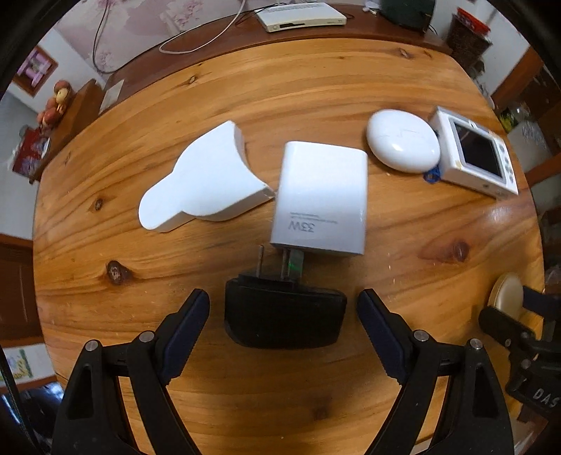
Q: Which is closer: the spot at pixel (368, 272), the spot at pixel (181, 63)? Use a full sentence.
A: Depth-wise, of the spot at pixel (368, 272) and the spot at pixel (181, 63), the nearer is the spot at pixel (368, 272).
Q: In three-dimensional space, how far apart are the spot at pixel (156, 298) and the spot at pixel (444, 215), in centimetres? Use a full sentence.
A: Measured point to point, the spot at pixel (156, 298) and the spot at pixel (444, 215) are 20.3 centimetres apart.
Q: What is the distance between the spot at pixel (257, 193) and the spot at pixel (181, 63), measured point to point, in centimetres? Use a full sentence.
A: A string stretched from the spot at pixel (257, 193) to the spot at pixel (181, 63) would measure 19.4 centimetres.
